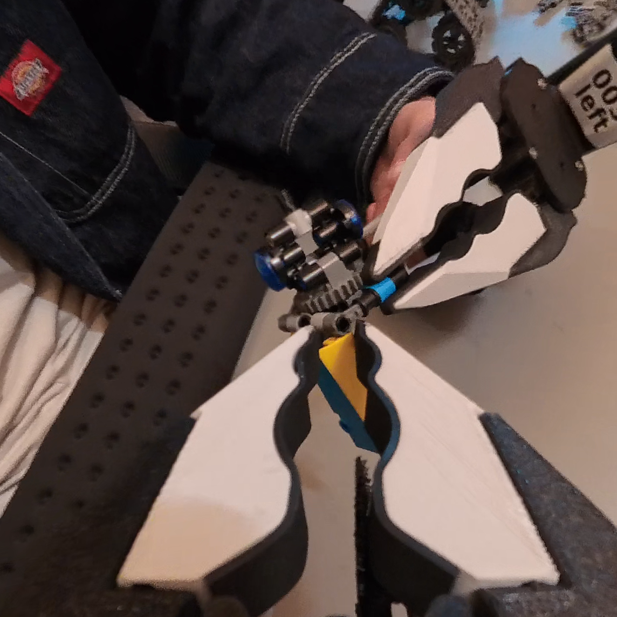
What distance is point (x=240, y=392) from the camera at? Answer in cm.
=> 10.1 cm
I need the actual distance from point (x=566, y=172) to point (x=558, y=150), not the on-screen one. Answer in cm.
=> 1.1 cm
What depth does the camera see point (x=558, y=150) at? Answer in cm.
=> 21.7 cm
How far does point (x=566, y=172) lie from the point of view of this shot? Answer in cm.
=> 21.7 cm
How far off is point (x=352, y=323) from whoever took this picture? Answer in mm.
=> 145 mm
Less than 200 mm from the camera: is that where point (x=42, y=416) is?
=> no
